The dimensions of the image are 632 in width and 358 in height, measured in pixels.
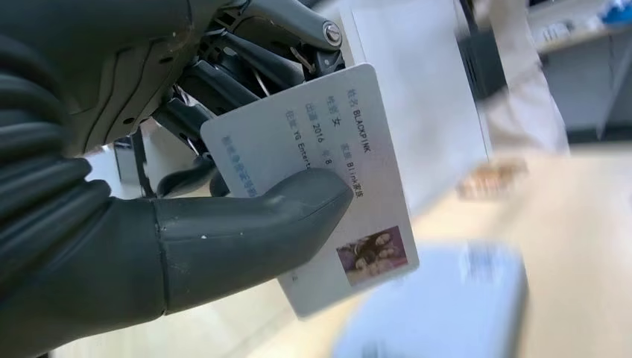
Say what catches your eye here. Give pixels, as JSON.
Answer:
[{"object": "ID card", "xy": [377, 179]}]

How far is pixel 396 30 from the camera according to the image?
343 millimetres

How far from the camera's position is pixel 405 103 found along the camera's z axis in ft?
1.18

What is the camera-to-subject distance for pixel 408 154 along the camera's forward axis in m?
0.37

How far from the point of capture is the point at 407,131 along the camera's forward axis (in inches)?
14.34

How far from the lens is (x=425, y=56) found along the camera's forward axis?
369mm
